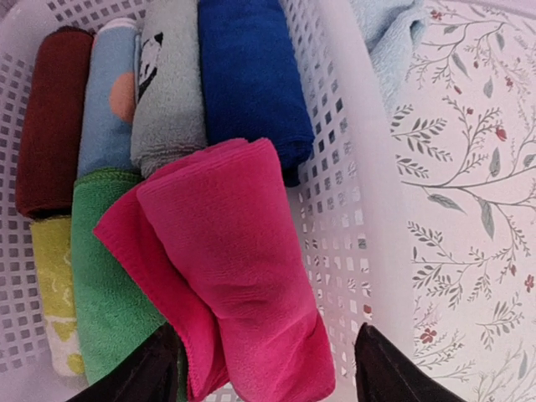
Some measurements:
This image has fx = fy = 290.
Out of the floral cloth at (464, 123) and the white basket at (356, 260), the one positioned closer to the gripper's fingertips is the white basket.
The pink towel at (216, 209) and the pale blue towel at (394, 24) differ in distance from the gripper's fingertips, and the closer object is the pink towel.
